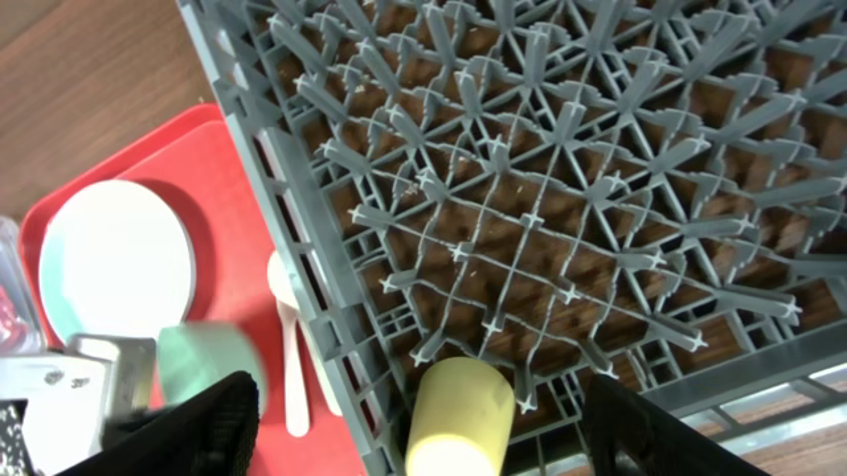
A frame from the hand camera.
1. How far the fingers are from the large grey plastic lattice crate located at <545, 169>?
Roughly 29.1 cm.
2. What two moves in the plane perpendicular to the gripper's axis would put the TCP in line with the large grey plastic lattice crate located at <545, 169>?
10.2 cm right, 2.4 cm down.
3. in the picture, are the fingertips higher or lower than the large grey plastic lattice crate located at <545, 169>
Lower.
